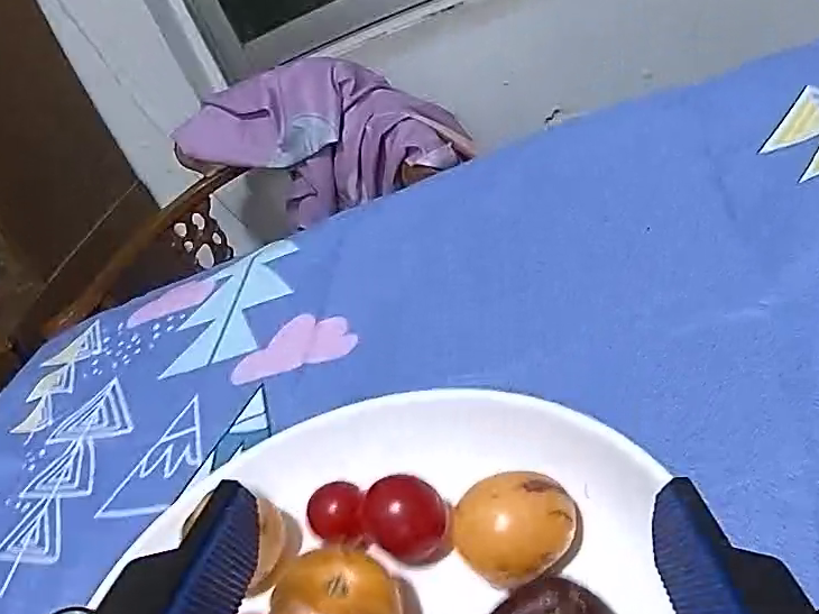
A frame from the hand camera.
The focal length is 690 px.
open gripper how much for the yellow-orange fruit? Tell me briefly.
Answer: Somewhere near 4.0 centimeters.
